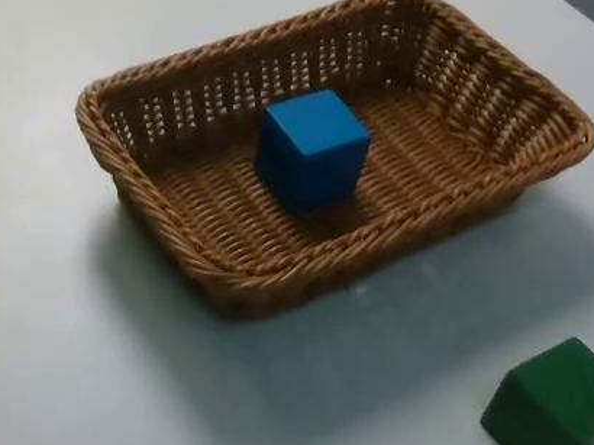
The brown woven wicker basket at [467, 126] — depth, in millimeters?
It's about 636 mm away.
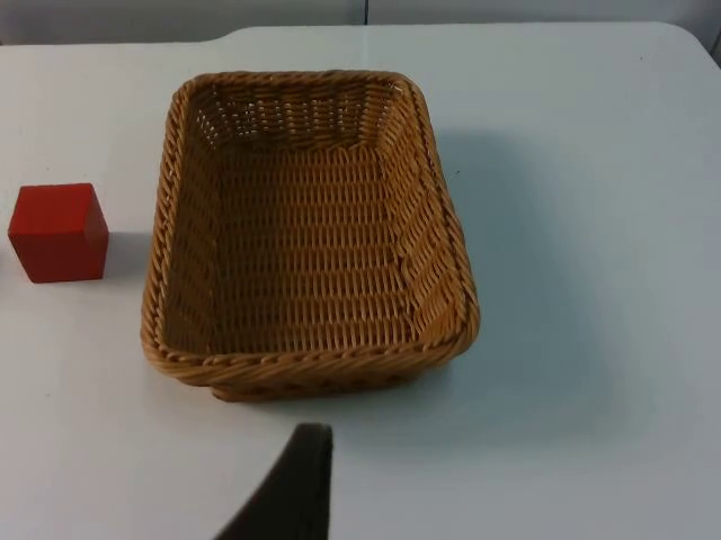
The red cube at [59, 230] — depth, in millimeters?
It's about 466 mm away.
